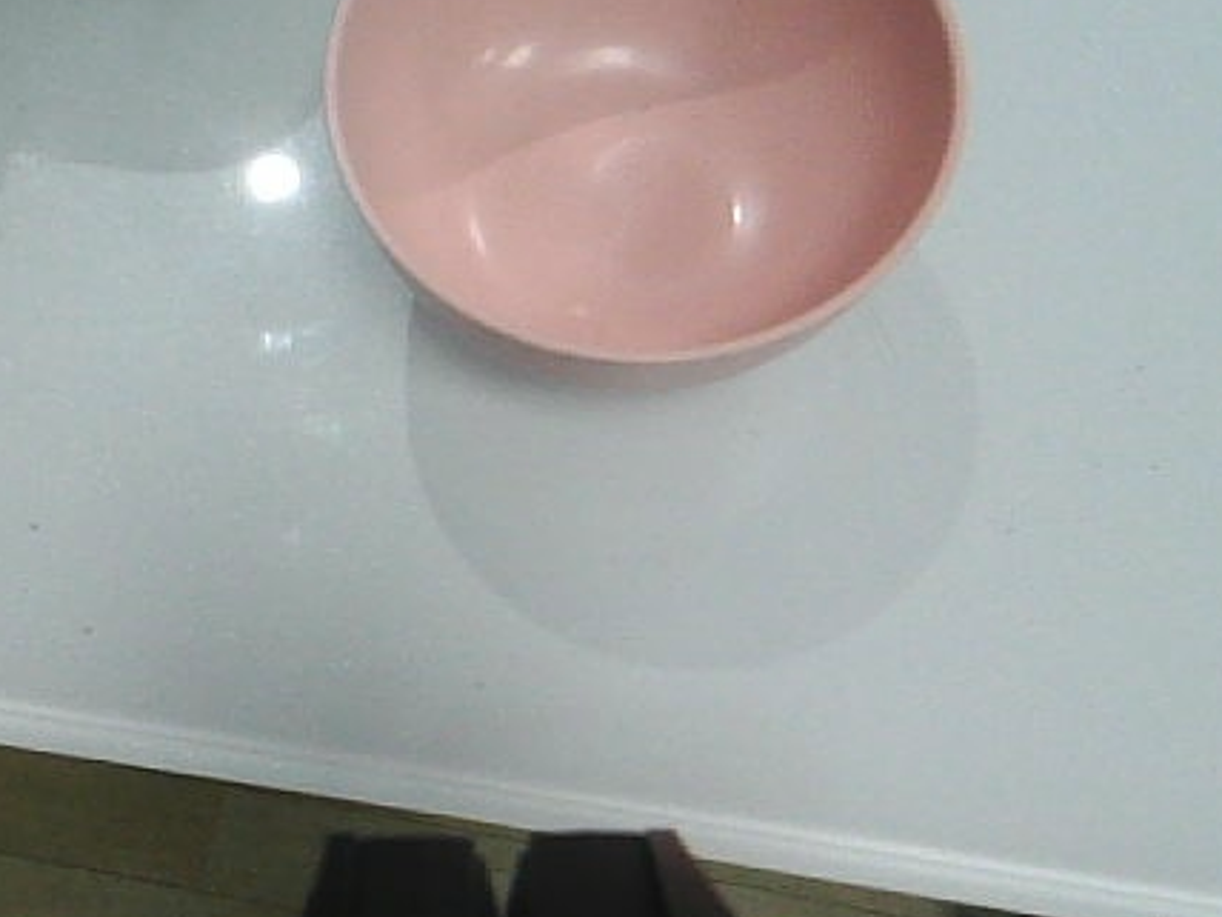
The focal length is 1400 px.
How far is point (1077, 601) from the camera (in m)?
0.33
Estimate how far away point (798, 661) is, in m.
0.32
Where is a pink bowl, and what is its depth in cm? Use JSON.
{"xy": [640, 135], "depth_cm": 35.7}
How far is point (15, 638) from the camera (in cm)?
32.6
